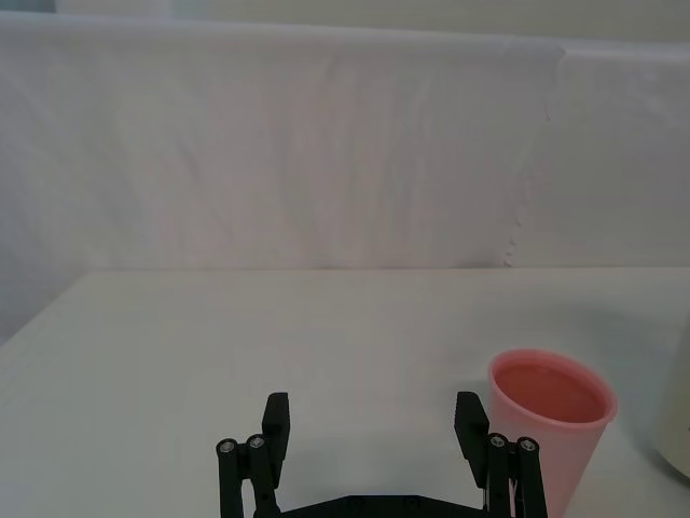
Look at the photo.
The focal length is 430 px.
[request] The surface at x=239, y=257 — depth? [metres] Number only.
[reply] 0.598
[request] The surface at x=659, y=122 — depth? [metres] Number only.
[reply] 0.566
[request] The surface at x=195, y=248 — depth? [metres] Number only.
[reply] 0.587
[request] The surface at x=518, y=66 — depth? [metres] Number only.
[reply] 0.517
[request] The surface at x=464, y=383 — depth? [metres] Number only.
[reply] 0.402
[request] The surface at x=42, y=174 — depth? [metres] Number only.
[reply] 0.523
